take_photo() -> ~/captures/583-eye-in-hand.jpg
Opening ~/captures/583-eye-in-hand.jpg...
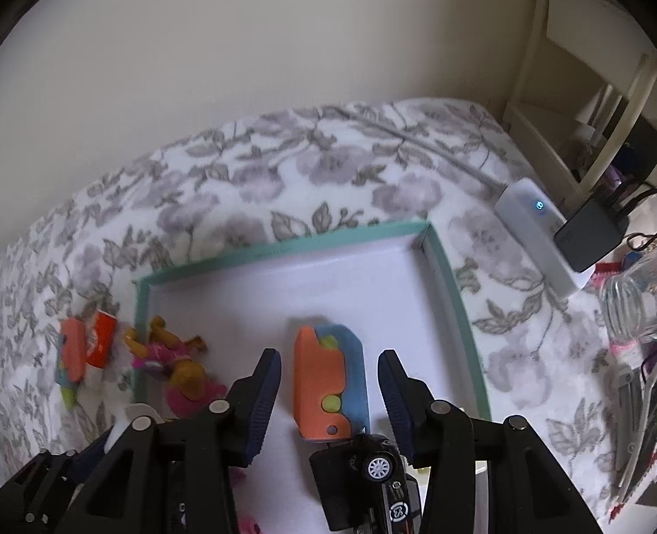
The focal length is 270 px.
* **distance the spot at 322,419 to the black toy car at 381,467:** 4.4 cm
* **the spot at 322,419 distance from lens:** 12.5 cm
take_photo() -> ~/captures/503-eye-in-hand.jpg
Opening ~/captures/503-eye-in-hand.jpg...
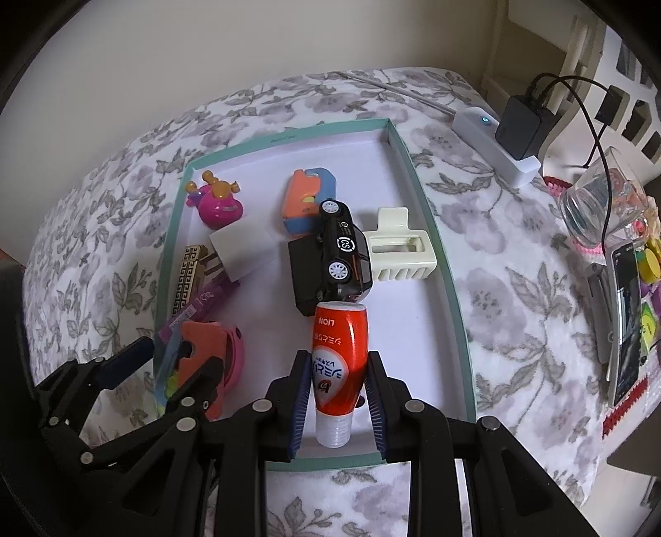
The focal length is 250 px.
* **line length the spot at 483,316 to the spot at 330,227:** 13.6 cm
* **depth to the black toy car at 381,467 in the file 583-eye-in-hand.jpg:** 9.1 cm
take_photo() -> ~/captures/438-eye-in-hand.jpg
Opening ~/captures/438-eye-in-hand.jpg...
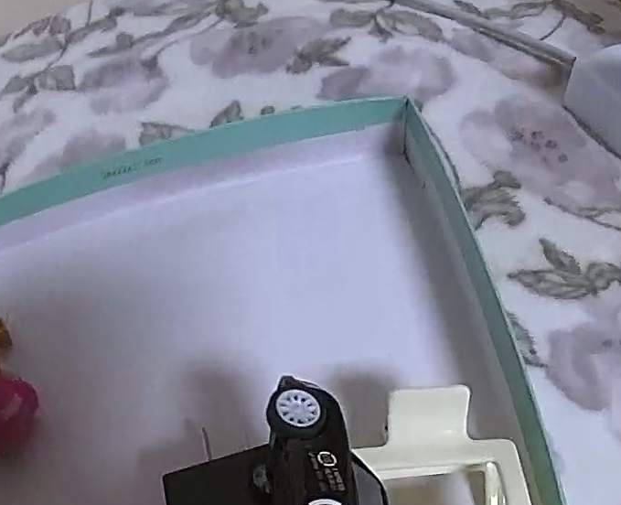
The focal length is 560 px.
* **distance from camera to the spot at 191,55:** 31.0 cm
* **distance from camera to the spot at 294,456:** 11.4 cm
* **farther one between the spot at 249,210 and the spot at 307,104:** The spot at 307,104
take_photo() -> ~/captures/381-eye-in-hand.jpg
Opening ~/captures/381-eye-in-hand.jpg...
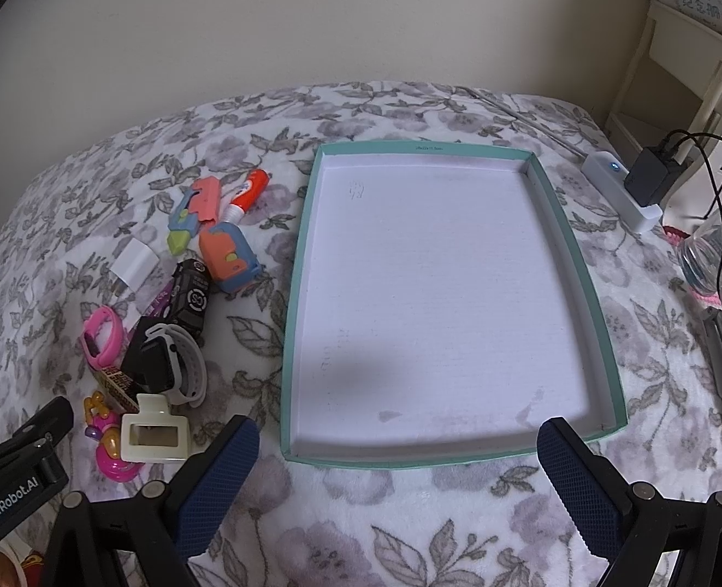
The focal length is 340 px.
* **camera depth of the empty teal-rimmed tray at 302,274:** 26.0 cm
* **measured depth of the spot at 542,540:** 15.5 cm
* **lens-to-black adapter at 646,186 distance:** 25.3 cm
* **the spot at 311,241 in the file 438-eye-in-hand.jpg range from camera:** 22.0 cm
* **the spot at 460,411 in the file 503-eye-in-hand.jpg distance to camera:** 14.9 cm
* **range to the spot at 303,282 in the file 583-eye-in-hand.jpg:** 20.0 cm
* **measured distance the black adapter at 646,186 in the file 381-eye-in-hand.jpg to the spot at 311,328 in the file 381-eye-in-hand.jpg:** 37.4 cm
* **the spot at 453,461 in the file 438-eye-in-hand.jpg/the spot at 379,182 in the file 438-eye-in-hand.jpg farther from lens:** The spot at 379,182 in the file 438-eye-in-hand.jpg
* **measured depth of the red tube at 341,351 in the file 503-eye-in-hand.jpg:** 10.6 cm
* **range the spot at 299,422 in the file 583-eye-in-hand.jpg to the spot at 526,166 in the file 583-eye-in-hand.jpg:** 36.3 cm
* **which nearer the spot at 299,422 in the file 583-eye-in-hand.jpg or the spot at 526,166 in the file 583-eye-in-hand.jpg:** The spot at 299,422 in the file 583-eye-in-hand.jpg
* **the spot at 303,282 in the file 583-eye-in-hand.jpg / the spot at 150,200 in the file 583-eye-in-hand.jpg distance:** 21.9 cm
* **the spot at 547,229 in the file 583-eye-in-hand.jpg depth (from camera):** 17.9 cm
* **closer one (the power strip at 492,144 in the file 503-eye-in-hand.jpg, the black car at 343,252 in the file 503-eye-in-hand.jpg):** The black car
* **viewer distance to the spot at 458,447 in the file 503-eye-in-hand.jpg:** 6.3 cm
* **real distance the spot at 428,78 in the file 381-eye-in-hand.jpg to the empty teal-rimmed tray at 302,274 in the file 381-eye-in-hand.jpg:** 43.4 cm
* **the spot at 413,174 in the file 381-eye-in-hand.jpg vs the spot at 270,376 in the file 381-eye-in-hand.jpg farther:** The spot at 413,174 in the file 381-eye-in-hand.jpg
